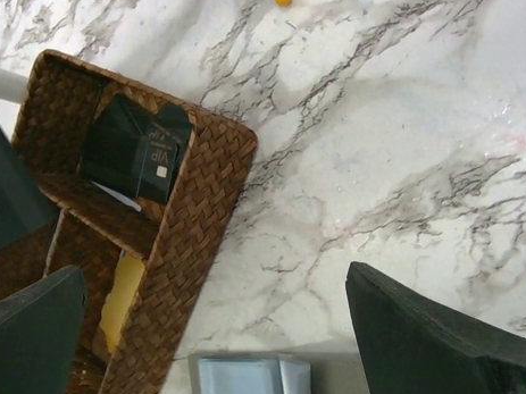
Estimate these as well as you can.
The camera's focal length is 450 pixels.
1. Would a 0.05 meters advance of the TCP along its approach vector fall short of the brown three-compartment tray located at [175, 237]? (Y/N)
Y
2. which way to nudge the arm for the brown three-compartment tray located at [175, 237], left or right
left
